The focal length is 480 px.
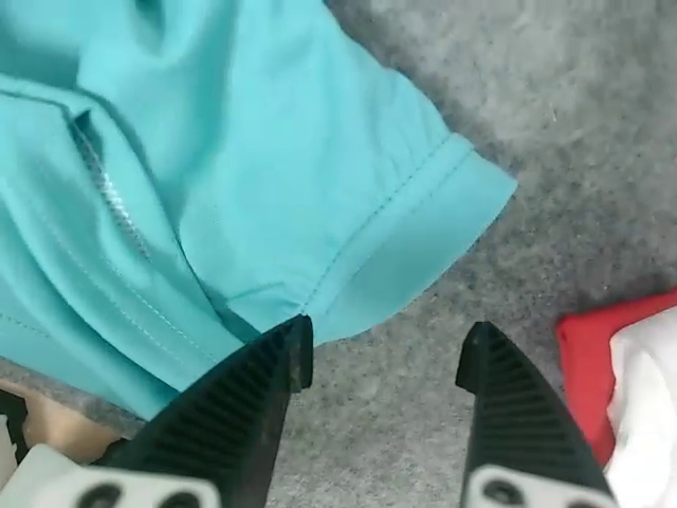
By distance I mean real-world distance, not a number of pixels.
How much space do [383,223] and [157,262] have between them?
8.4cm

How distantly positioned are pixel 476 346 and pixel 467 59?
0.10 metres

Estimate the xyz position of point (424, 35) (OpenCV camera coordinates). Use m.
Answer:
(0.030, -0.070, 0.158)

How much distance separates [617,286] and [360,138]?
0.402 feet

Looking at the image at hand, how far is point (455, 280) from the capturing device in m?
0.19

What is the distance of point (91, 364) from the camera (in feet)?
0.62

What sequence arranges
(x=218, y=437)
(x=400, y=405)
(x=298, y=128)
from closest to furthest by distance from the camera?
(x=218, y=437), (x=298, y=128), (x=400, y=405)

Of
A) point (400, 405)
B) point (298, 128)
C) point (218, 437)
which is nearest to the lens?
point (218, 437)

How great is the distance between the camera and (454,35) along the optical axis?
6.24 inches

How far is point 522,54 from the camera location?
16.2cm

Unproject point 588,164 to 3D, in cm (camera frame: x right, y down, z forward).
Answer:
(9.4, -3.1, 17.7)

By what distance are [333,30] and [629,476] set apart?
0.18m

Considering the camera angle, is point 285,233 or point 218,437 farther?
point 285,233

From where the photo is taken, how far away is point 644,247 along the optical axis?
19.1cm

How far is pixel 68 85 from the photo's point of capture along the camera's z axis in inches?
6.14

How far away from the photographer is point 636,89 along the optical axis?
0.17 m

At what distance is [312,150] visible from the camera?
16.4cm

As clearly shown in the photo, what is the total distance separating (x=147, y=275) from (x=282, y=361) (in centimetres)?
8.8

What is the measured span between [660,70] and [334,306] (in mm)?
142

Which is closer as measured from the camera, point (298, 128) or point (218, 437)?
point (218, 437)

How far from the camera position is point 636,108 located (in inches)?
6.75

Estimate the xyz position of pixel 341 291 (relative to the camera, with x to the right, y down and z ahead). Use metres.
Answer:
(0.003, 0.016, 0.179)
